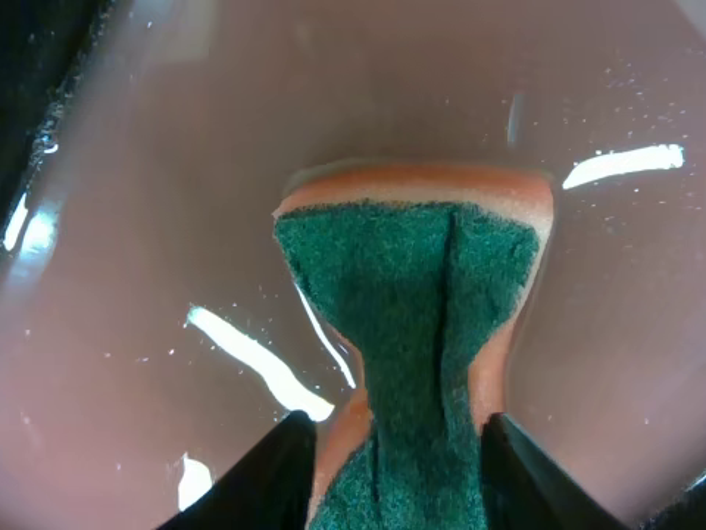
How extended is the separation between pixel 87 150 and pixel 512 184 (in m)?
0.10

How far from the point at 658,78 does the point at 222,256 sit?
102mm

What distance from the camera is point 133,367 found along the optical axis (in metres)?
0.13

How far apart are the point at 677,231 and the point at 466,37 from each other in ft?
0.20

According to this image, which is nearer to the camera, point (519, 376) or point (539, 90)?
point (539, 90)

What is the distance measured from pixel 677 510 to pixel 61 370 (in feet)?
0.55

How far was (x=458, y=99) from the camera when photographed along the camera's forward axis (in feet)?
0.32

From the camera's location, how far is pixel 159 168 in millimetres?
112

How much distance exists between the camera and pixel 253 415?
13.2 cm

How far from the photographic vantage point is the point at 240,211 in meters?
0.11

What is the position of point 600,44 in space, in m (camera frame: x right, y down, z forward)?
(0.048, -0.043, 0.088)

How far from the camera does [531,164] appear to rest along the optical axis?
0.10 m

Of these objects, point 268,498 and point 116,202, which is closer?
point 268,498

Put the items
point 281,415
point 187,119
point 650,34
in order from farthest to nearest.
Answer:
point 281,415, point 187,119, point 650,34

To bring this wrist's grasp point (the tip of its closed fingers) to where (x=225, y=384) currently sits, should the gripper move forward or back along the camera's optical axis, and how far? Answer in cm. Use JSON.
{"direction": "forward", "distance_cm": 3.5}

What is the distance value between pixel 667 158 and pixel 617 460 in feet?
0.26

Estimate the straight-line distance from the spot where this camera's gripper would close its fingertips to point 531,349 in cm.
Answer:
4.1

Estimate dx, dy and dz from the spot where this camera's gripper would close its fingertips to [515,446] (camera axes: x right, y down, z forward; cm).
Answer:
(1.8, -0.5, -2.0)

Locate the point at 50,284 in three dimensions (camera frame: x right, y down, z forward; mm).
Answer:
(-76, 5, 127)

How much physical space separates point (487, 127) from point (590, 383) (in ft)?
0.22

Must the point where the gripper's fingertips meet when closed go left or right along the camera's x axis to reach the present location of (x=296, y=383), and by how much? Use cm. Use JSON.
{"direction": "left", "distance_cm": 2.3}

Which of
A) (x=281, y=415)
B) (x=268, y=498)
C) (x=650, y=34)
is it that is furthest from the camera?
(x=281, y=415)

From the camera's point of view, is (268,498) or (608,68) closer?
(268,498)

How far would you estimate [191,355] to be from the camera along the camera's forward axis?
128mm

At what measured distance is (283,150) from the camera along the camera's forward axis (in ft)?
0.35

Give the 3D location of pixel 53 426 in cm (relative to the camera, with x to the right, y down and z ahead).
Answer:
(-8.5, 4.6, 14.3)

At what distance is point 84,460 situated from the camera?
14.6 centimetres
